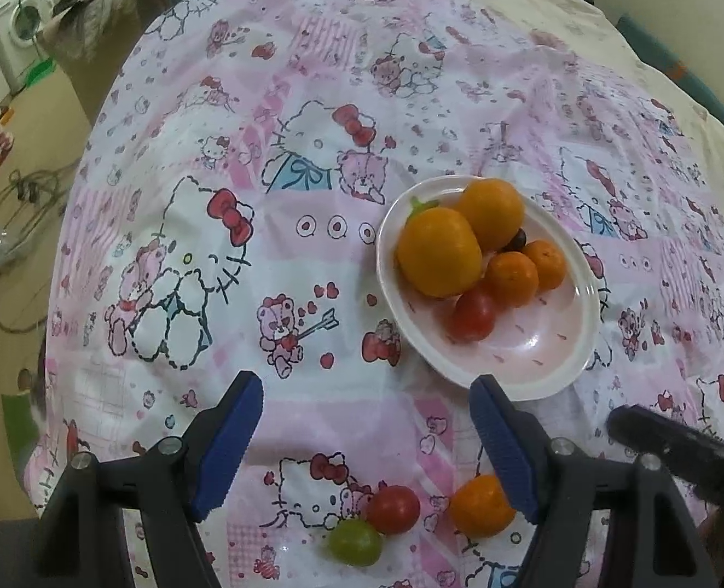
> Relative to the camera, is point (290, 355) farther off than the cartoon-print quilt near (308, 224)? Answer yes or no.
No.
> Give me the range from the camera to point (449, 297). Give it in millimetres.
~227 millimetres.
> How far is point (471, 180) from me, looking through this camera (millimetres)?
~281 millimetres.
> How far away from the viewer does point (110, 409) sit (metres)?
~0.153 metres.
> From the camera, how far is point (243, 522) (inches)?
~5.9 inches.
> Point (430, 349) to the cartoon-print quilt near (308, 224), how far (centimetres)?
~12.2 centimetres.
